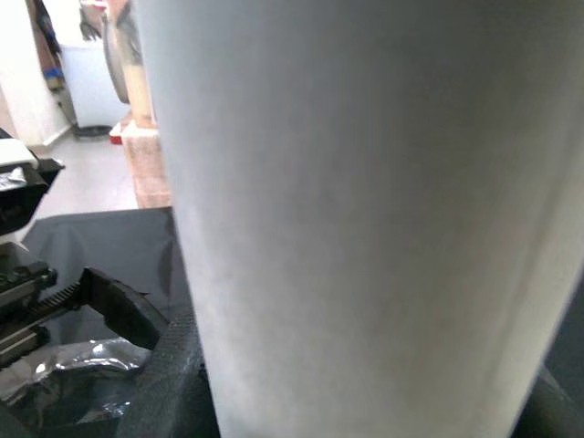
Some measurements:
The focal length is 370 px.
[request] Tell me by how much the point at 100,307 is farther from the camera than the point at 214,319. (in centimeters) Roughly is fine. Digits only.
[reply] 14
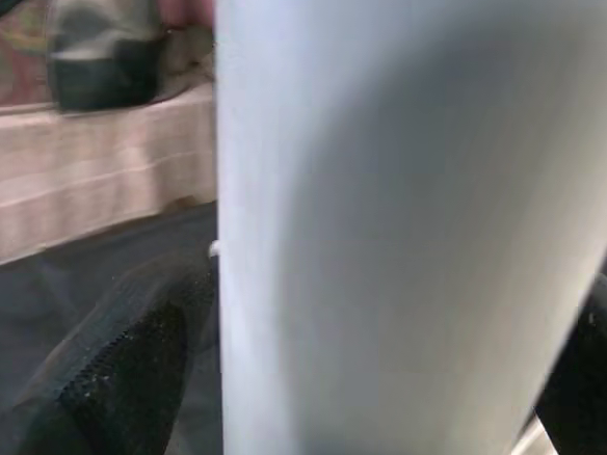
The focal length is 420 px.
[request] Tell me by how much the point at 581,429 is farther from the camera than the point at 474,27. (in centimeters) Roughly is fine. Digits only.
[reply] 3
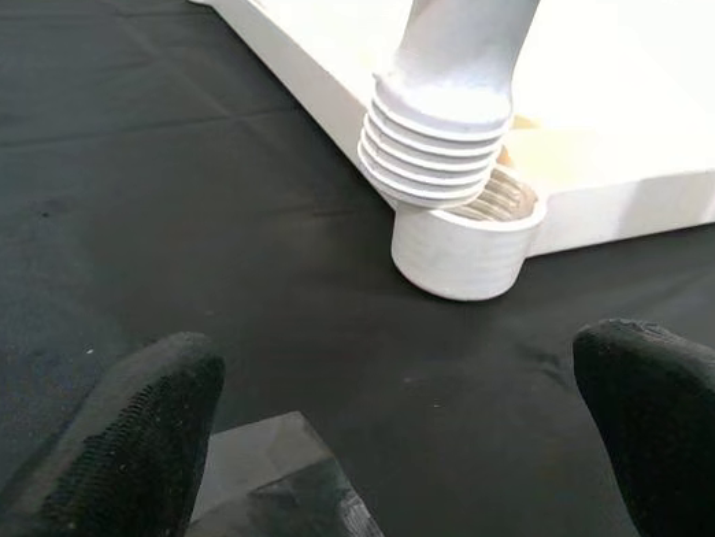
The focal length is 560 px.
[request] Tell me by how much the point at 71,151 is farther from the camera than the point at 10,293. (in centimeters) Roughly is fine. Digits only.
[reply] 8
